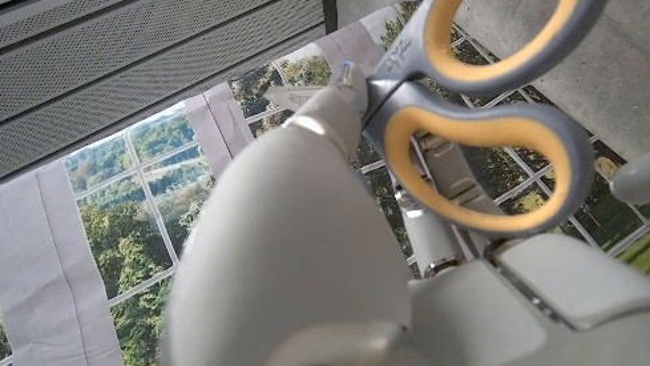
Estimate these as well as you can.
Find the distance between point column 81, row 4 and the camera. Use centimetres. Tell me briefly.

I'd estimate 112.5 centimetres.

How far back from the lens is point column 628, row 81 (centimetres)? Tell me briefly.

Approximately 58.2 centimetres.

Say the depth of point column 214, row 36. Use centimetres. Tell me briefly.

I'd say 140.9 centimetres.

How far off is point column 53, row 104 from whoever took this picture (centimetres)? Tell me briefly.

I'd say 128.7 centimetres.

